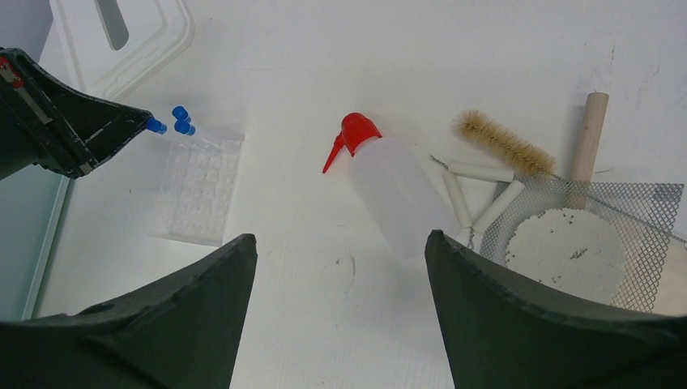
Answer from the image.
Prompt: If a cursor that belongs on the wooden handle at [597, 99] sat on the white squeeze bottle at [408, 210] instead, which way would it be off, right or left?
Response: Left

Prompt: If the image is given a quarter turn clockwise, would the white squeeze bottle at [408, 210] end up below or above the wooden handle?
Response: Above

